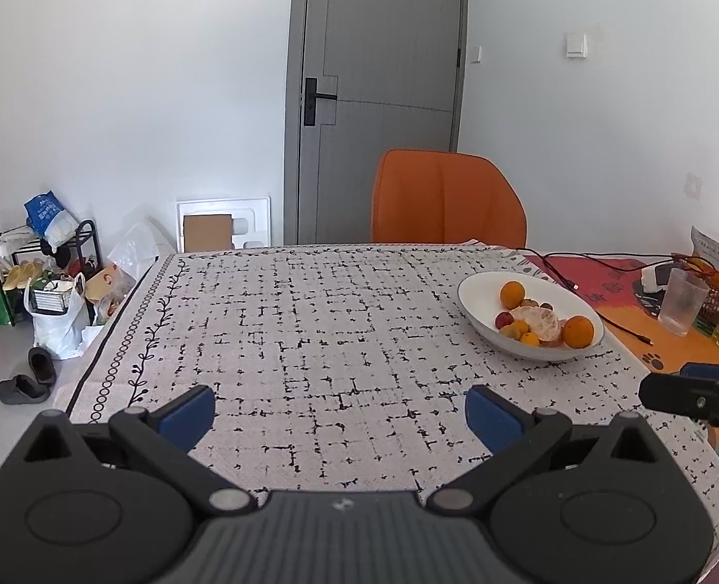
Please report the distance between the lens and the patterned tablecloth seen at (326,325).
approx. 1.5 ft

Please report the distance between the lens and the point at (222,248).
approx. 5.8 ft

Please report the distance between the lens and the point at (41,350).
approx. 4.2 ft

